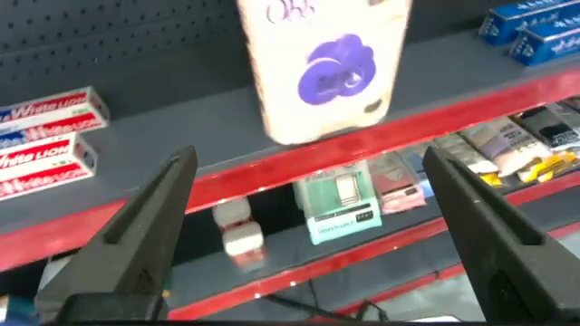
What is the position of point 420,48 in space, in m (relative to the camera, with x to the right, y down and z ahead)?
(0.194, -0.176, 0.433)

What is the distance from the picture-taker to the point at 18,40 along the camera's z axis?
432 millimetres

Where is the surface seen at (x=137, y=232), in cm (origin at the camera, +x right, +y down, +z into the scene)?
(-4.2, 1.8, 8.4)

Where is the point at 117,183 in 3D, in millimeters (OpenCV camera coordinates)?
(-193, 17, 335)

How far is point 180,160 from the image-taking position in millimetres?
117

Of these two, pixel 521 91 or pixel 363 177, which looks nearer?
pixel 521 91

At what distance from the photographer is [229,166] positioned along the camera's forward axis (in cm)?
34.3

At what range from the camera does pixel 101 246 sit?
7.8cm

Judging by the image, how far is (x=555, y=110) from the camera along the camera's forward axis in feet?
2.55

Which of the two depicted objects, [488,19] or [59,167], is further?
[488,19]

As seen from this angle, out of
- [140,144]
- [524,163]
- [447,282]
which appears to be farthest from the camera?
[447,282]

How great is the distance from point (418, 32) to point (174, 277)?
666mm

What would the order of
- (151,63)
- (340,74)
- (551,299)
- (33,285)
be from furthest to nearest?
1. (33,285)
2. (151,63)
3. (340,74)
4. (551,299)

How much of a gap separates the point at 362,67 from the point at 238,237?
0.45 metres

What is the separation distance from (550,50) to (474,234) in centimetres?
45.2

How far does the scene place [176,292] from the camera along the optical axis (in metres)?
0.63

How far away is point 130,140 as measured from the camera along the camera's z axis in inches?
14.82

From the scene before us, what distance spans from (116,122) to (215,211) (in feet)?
1.09

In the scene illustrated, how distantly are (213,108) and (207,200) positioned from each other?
131 millimetres

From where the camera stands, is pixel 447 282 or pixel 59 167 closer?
pixel 59 167

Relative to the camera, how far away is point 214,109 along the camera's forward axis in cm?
40.4

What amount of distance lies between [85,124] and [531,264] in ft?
1.49

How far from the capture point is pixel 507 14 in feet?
1.38
